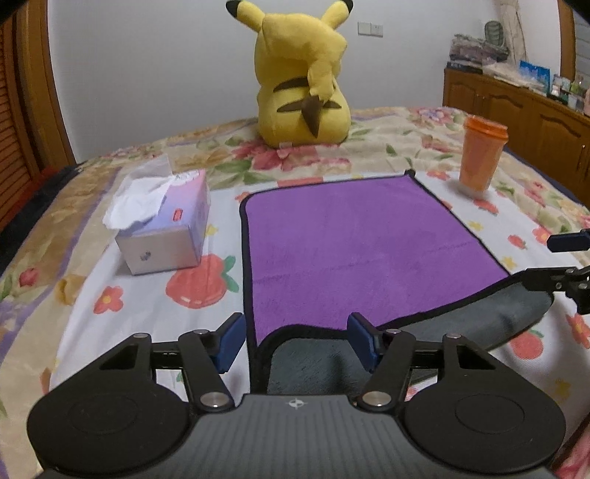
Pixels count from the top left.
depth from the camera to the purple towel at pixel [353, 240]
Maybe 12.3 inches.
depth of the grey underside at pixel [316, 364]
Maybe 6.7 inches.
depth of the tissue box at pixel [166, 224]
Maybe 10.2 inches.
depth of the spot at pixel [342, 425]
Maybe 2.0 inches.
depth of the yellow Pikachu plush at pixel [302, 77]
Maybe 20.9 inches.
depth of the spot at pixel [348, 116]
Maybe 24.6 inches.
